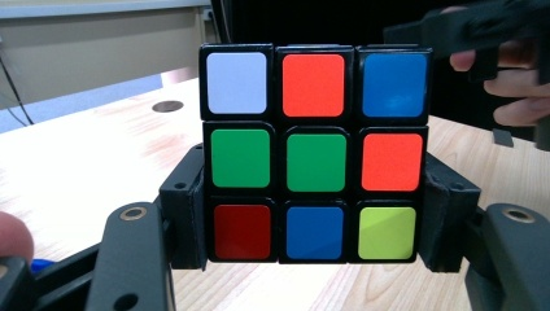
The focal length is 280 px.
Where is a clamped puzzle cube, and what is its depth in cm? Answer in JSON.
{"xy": [314, 109], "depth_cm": 7.4}
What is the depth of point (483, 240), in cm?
6.4
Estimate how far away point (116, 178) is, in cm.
29.4
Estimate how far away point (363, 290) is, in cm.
19.2
